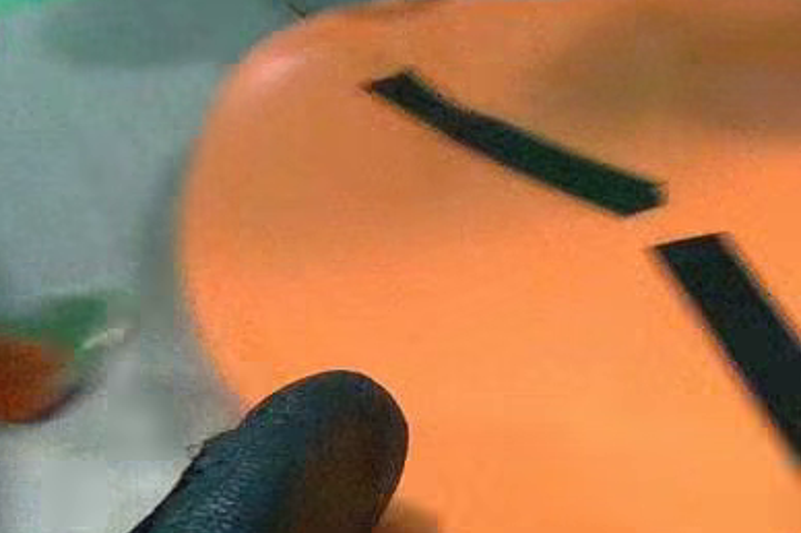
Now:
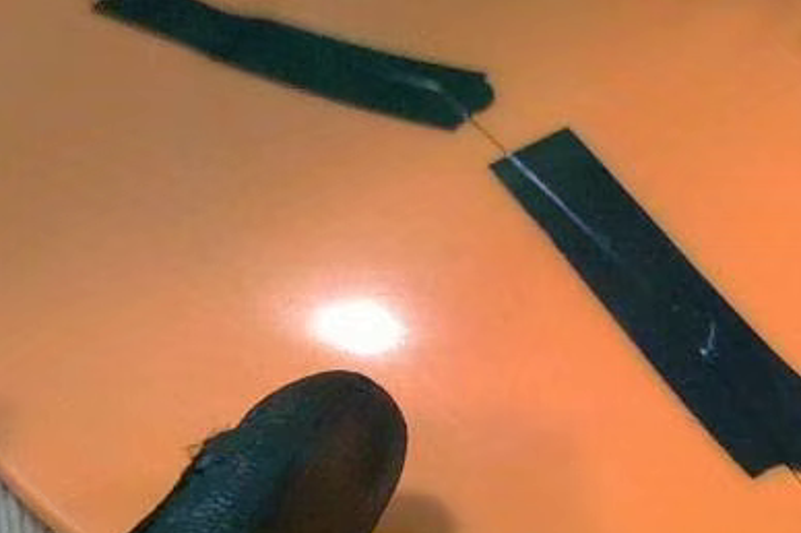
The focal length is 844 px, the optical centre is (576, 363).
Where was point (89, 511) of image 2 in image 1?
hidden
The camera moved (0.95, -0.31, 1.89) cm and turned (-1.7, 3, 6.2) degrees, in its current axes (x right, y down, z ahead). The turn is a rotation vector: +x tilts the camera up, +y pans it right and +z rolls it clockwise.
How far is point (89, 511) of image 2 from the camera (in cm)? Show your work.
Match in image 1: hidden, so can't triangulate
Depth ≈ 11.4 cm
